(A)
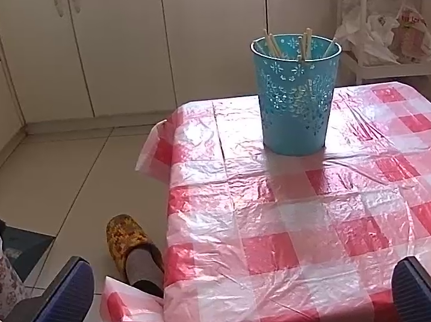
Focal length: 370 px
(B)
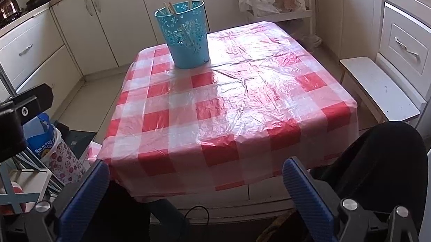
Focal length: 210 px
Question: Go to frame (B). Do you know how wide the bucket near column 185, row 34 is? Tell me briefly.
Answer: Best guess: 11.6 cm.

